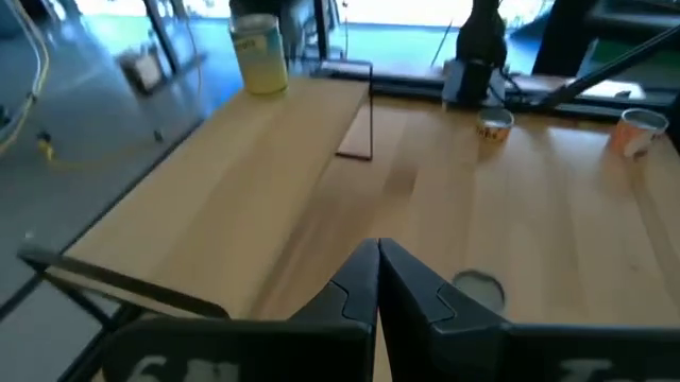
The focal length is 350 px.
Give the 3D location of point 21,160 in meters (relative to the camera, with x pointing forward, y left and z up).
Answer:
(2.144, 2.025, 0.214)

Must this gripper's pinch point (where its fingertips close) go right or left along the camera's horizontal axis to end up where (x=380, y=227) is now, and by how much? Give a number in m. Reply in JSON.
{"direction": "right", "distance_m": 0.046}

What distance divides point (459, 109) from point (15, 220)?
2.253 meters

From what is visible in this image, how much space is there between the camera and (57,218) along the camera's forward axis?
69.81 inches

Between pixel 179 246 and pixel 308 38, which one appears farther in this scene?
pixel 308 38

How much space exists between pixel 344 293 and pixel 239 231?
0.931 feet

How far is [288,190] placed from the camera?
0.371 metres

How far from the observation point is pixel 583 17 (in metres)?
0.880

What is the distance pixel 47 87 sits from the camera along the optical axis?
2.841 meters

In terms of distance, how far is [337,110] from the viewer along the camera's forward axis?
47.6 cm

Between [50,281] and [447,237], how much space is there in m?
0.455

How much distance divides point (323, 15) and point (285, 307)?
1.936 m

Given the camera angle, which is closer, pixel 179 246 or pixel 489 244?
pixel 179 246

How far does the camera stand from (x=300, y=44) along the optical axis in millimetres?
2175

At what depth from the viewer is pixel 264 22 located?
1.541 ft

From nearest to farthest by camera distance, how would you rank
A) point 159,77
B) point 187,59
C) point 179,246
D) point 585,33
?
point 179,246
point 585,33
point 159,77
point 187,59

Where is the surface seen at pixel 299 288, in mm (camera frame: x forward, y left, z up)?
(455, 59, -124)

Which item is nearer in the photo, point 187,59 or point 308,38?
point 308,38

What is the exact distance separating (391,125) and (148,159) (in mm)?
1885

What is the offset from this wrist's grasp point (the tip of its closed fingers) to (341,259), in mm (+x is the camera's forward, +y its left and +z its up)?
(373, 13, -72)

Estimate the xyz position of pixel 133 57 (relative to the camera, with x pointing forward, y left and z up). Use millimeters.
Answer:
(2468, 1522, 993)

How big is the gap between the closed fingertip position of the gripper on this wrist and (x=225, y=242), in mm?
250

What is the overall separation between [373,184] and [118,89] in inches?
116.98

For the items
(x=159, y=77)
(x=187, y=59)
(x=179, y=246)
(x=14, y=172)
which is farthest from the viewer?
(x=187, y=59)

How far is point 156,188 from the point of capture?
387mm

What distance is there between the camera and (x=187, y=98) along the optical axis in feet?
8.394

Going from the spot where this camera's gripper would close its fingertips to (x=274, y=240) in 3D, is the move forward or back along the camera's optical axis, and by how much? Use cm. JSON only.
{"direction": "forward", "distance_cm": 21.5}
